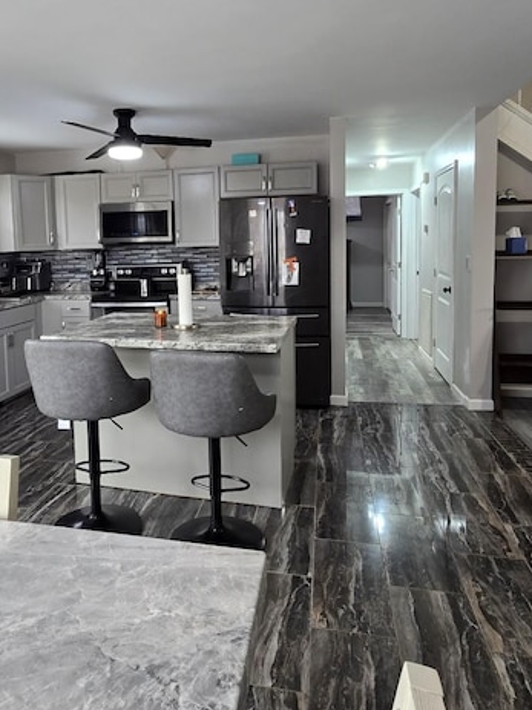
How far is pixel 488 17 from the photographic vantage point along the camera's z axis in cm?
243

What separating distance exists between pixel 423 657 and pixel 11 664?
1.68m

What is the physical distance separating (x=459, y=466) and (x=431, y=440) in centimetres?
44

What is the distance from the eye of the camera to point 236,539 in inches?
106

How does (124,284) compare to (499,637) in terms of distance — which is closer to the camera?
(499,637)

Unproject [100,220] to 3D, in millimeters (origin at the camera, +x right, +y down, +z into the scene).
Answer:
(-1725, -1411, 5321)

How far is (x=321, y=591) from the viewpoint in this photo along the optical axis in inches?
95.4

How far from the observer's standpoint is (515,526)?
3.00m

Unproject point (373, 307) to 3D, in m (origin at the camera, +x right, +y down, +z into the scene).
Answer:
(2.00, -1.02, 10.92)

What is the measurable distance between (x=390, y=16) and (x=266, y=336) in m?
1.57

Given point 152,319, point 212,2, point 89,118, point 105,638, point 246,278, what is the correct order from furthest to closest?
point 246,278, point 89,118, point 152,319, point 212,2, point 105,638

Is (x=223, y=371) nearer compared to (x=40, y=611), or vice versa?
(x=40, y=611)

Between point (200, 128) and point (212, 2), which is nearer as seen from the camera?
point (212, 2)

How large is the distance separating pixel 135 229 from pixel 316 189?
5.96ft

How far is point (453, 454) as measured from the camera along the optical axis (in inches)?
153

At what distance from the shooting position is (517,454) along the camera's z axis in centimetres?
390

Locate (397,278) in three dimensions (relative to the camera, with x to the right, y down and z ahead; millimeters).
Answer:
(1939, -1243, 8548)

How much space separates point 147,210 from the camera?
5201 mm

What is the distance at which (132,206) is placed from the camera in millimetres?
5203

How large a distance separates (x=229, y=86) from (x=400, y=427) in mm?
2772

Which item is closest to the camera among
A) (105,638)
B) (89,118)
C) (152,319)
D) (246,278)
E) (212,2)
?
(105,638)

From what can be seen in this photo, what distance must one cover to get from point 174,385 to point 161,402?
0.12 metres

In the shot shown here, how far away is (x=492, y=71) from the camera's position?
3.26 m
